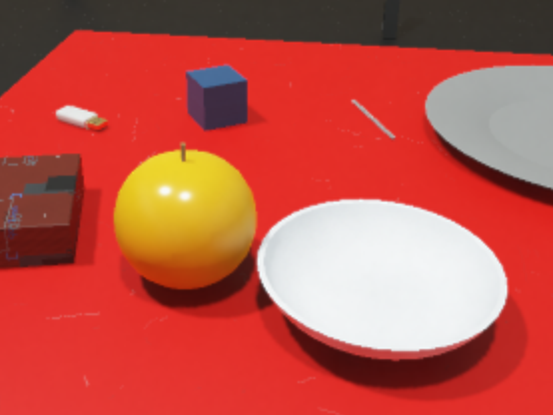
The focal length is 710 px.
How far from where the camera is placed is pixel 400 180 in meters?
0.506

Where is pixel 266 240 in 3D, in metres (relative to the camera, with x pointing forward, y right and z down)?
(0.389, -0.006, 0.017)

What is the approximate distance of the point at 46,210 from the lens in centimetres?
40.7

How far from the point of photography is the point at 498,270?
374mm

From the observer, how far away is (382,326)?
37.2 cm

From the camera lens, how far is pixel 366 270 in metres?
0.411

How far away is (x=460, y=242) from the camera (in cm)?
40.4

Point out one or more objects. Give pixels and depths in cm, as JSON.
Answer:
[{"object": "cube", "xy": [216, 96], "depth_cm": 55.2}, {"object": "bowl", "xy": [382, 278], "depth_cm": 40.5}, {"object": "box", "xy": [14, 214], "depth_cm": 40.2}]

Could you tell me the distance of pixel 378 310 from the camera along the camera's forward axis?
1.254 feet

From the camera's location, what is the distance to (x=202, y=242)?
357 mm

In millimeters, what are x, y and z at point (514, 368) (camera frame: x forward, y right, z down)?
(357, 113, 76)

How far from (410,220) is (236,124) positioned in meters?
0.201

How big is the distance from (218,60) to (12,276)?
14.23 inches
